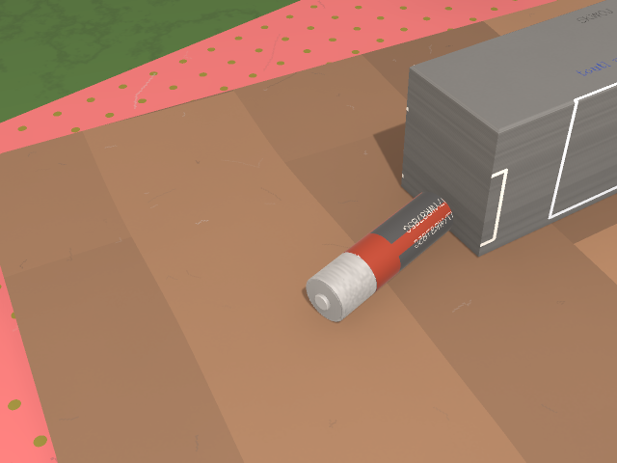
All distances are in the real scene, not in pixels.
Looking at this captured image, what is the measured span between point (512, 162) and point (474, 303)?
0.041 m

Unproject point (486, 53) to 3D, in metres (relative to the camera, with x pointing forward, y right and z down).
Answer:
(0.239, 0.053, -0.053)

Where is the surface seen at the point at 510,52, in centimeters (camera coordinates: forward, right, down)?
(23.9, 6.0, -5.3)

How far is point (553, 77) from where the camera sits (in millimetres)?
228

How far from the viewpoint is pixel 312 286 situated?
8.62 inches

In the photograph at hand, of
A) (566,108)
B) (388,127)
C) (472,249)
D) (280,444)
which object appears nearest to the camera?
(280,444)

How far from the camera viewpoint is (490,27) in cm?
34.6

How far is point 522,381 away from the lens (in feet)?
0.675

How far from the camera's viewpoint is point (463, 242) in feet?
0.799

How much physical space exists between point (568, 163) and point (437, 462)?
9.8 centimetres

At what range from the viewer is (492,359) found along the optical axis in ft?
0.693

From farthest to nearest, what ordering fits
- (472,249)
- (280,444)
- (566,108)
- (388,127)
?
(388,127) → (472,249) → (566,108) → (280,444)

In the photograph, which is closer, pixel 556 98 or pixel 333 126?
pixel 556 98

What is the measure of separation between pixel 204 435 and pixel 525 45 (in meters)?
0.146

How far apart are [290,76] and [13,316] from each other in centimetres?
14.6

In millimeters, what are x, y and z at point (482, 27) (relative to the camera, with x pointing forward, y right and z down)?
(346, 75, -88)

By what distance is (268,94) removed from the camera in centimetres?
31.0

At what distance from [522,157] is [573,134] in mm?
19

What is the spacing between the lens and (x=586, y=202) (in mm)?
253

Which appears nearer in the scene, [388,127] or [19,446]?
[19,446]

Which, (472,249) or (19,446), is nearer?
(19,446)

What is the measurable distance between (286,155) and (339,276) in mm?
77

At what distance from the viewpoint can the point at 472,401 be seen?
7.93 inches
